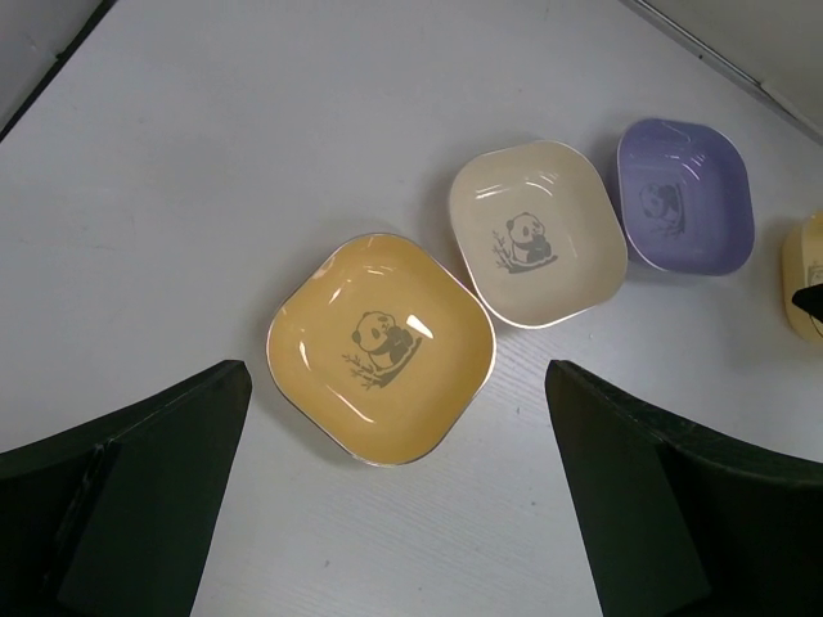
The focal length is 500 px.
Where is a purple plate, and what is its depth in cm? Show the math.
Position in the image: (682, 196)
Endpoints: (677, 271), (693, 123)
Span in the image = √((693 - 677)² + (271 - 123)²) = 149 px
True span ≈ 13.8 cm
Distance = focal length × true span / span in the image = 500 × 13.8 / 149 = 46.3 cm
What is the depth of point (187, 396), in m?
0.112
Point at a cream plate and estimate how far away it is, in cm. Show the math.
Position in the image: (535, 225)
Endpoints: (505, 149), (570, 316)
Span in the image = √((570 - 505)² + (316 - 149)²) = 179 px
True span ≈ 14.4 cm
Distance = focal length × true span / span in the image = 500 × 14.4 / 179 = 40.2 cm
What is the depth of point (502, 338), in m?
0.403
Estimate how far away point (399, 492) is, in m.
0.363
